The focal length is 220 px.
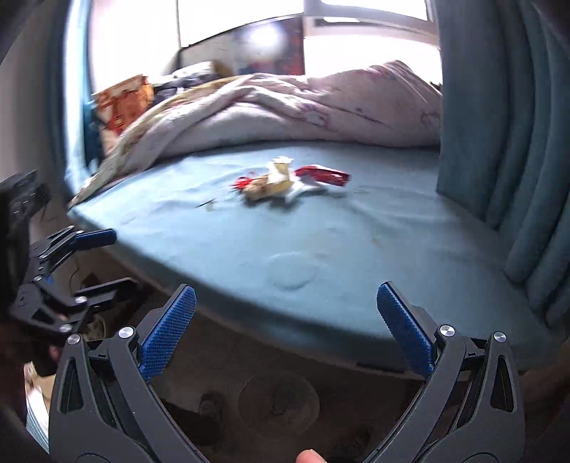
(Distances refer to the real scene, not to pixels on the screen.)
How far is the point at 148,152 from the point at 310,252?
2.107 ft

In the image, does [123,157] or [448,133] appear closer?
[448,133]

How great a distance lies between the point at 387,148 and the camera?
55.5 cm

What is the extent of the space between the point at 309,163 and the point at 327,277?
32.7cm

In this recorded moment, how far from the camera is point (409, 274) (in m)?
0.217

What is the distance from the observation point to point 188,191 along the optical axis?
43.2 centimetres

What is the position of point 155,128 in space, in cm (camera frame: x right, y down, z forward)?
(-42.7, -31.1, 56.7)

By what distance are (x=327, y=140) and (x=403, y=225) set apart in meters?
0.424

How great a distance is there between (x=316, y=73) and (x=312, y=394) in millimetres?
1173

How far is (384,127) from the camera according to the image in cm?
50.3

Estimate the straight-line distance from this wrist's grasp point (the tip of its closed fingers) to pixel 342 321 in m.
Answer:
0.094

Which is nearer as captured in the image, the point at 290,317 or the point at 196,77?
the point at 290,317

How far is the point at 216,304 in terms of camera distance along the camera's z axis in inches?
9.17

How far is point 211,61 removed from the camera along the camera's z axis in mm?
869

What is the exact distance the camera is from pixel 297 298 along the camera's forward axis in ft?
0.699

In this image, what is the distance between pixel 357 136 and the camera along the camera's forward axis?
561 mm

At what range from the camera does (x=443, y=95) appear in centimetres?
24.1

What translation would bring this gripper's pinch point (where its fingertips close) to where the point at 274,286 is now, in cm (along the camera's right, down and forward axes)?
(-1.5, 2.9, 9.9)

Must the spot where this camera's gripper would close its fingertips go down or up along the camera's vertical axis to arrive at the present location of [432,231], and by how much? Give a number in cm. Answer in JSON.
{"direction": "up", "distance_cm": 2.6}

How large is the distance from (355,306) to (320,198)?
0.206 m

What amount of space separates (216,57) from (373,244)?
46.05 inches

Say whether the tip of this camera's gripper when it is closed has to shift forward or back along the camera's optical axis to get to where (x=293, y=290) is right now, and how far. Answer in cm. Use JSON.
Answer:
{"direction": "forward", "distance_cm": 9.3}

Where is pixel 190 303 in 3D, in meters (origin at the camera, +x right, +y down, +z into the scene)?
(-0.051, 0.042, 0.103)

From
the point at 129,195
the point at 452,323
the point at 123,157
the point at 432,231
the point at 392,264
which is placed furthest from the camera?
the point at 123,157

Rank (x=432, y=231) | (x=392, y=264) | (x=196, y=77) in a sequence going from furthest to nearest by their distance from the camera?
1. (x=196, y=77)
2. (x=432, y=231)
3. (x=392, y=264)

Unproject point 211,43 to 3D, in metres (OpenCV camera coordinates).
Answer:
(-0.399, -0.960, 0.810)

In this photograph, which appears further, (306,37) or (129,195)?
(306,37)
